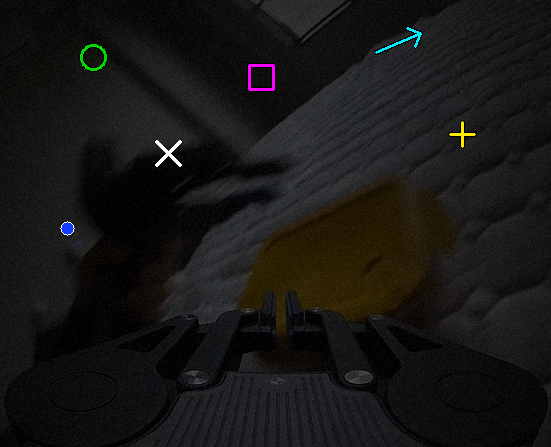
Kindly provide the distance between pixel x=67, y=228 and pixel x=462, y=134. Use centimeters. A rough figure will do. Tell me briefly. 146 centimetres or so.
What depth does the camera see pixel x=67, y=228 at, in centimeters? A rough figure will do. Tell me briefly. 106 centimetres or so.
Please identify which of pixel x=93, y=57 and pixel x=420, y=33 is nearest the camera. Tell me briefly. Closer: pixel x=420, y=33
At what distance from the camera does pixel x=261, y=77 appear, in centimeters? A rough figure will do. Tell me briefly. Looks like 206 centimetres.
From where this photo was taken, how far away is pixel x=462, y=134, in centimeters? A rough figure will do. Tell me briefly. About 28 centimetres from the camera.
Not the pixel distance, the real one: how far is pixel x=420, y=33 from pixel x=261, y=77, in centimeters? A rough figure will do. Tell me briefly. Somewhere around 158 centimetres.
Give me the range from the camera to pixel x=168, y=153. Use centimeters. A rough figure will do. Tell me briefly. Roughly 19 centimetres.
